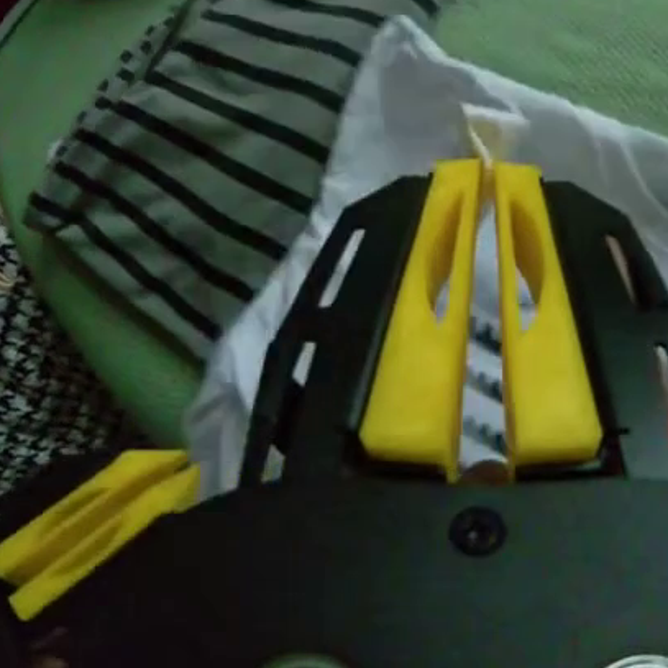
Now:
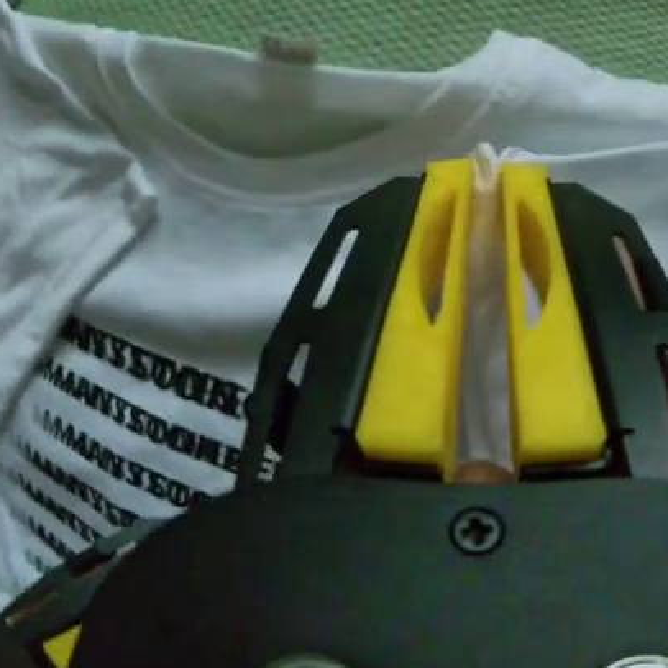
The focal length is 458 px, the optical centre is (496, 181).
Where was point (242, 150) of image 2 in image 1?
out of view
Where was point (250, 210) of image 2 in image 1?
out of view
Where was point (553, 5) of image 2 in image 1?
out of view
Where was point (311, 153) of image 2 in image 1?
out of view
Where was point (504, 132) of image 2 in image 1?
out of view
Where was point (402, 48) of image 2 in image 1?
out of view
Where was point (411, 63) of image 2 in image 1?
out of view
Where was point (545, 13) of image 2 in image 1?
out of view
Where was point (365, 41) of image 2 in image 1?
out of view
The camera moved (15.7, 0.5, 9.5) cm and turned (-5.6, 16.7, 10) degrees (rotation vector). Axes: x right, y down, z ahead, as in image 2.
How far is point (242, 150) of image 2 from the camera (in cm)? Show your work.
Match in image 1: out of view, so can't triangulate
Depth by eye ≈ 18.7 cm
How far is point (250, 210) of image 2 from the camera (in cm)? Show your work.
Match in image 1: out of view, so can't triangulate
Depth by eye ≈ 18.2 cm
